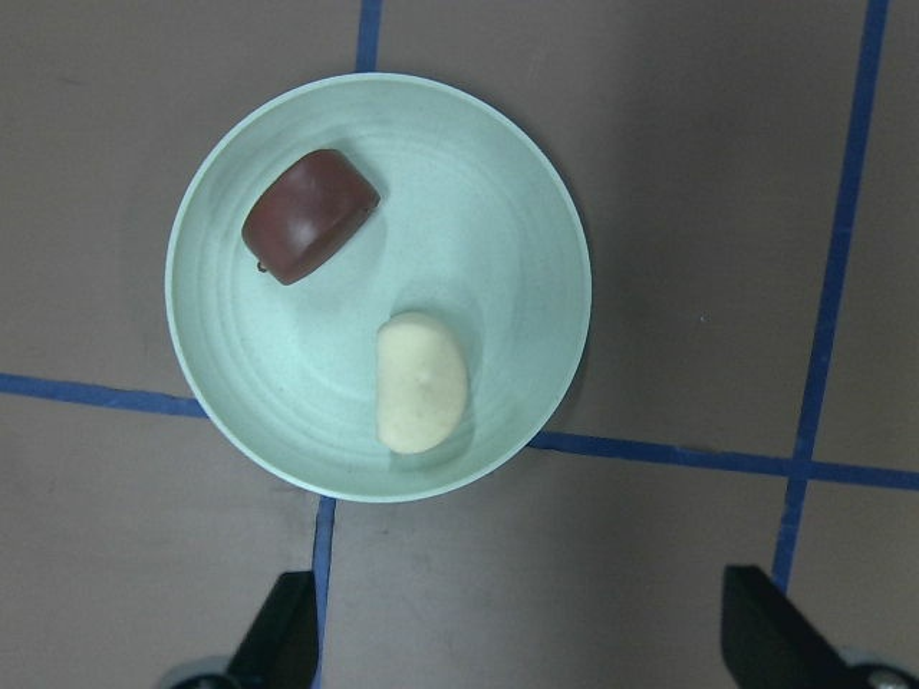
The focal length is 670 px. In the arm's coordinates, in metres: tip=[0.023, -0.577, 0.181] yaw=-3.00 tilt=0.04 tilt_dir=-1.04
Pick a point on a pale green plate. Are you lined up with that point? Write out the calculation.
Pale green plate: pixel (470, 240)
Going straight down, the gripper lands at: (496, 437)
Error right in the image ~ -0.011 m
Error up in the image ~ 0.097 m
Image right, in the arm's axes = (cos(yaw), sin(yaw)) = (cos(-3.00), sin(-3.00)) = (-0.990, -0.141)
Image up, in the arm's axes = (-sin(yaw), cos(yaw)) = (0.141, -0.990)
Move = error right * image right + error up * image up = -0.011 * (-0.990, -0.141) + 0.097 * (0.141, -0.990) = (0.025, -0.094) m
Goal = tip + move = (0.023, -0.577) + (0.025, -0.094) = (0.048, -0.671) m
Distance to move = sqrt(0.025**2 + (-0.094)**2) = 0.097 m
Lined up (within 0.02 m)? 0.097 >= 0.02, so no
